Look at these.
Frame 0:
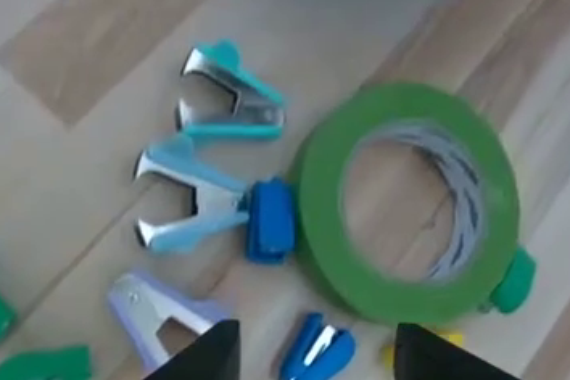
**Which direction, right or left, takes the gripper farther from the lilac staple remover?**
right

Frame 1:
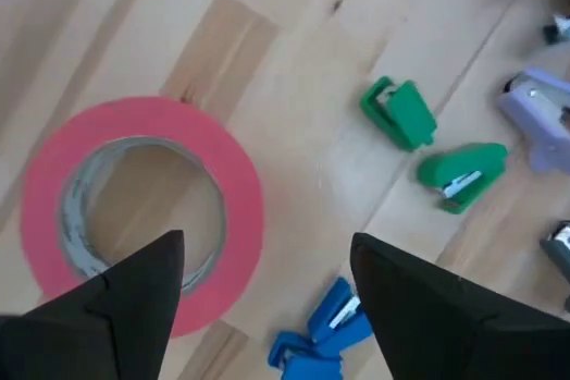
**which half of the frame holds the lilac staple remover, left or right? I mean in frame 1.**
right

